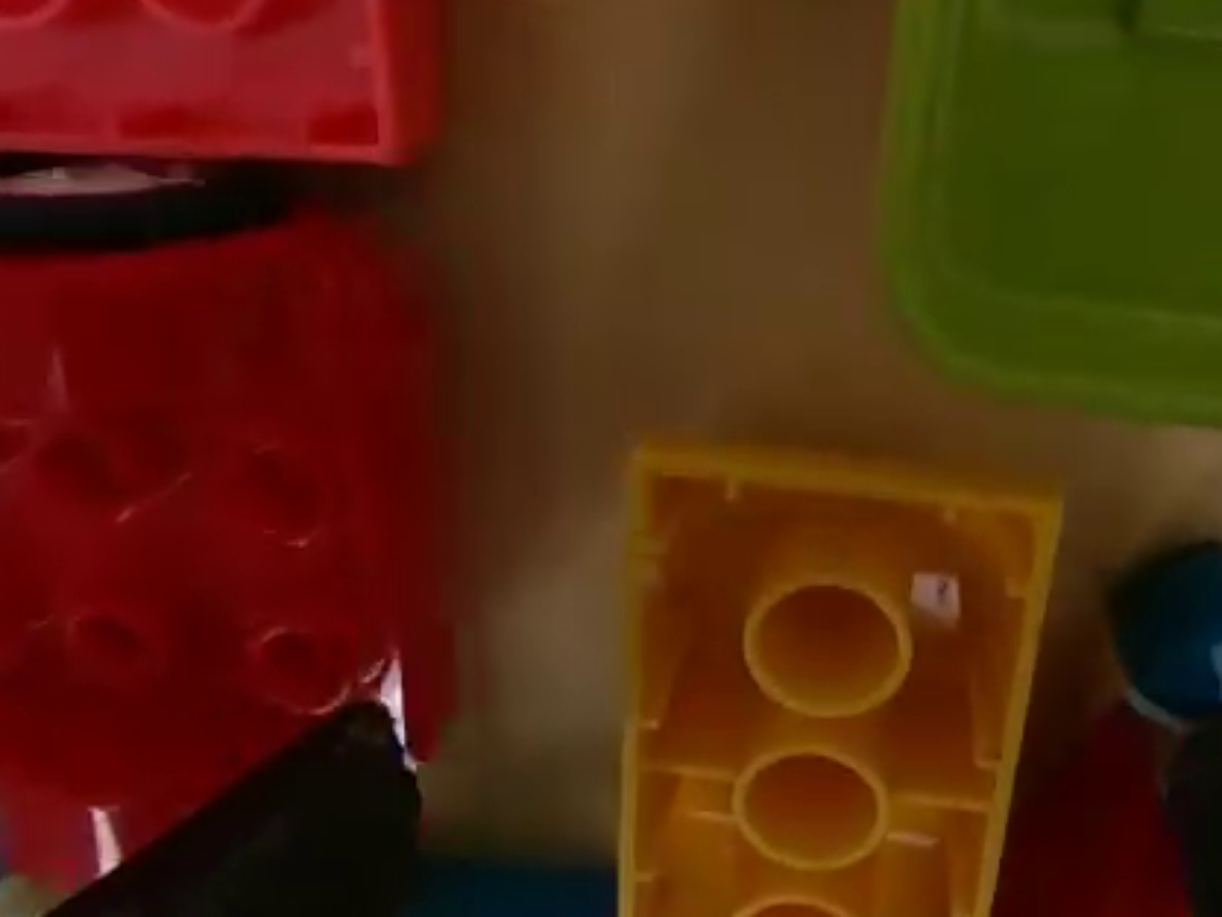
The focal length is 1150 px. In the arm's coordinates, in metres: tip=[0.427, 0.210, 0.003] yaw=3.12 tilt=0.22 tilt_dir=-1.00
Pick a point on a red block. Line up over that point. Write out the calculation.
Red block: pixel (1097, 897)
Spot straight below the gripper: (788, 759)
Offset right in the image ≈ 0.026 m
Offset up in the image ≈ -0.015 m
Image right, in the arm's axes = (cos(yaw), sin(yaw)) = (cos(3.12), sin(3.12)) = (-1.000, 0.022)
Image up, in the arm's axes = (-sin(yaw), cos(yaw)) = (-0.022, -1.000)
Move = offset right * image right + offset up * image up = 0.026 * (-1.000, 0.022) + (-0.015) * (-0.022, -1.000) = (-0.026, 0.016) m
Goal = tip + move = (0.427, 0.210) + (-0.026, 0.016) = (0.401, 0.226) m
Distance to move = sqrt((-0.026)^2 + 0.016^2) = 0.031 m
Lined up before moving (within 0.02 m)? 0.031 >= 0.02, so no
